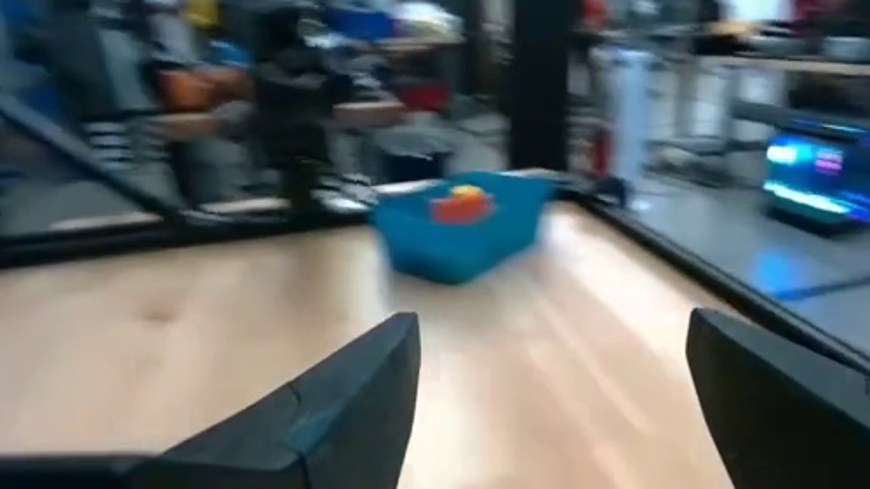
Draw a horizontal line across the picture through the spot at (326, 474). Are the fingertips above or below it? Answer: In the picture, the fingertips are above the spot at (326, 474).
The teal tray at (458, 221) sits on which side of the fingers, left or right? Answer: I'm going with left.
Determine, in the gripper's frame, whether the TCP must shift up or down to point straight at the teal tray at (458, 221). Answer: Go down.
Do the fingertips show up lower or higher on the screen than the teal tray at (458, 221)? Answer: In the picture, the fingertips appear lower than the teal tray at (458, 221).
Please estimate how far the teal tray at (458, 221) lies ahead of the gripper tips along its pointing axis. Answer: Something like 0.420 metres.
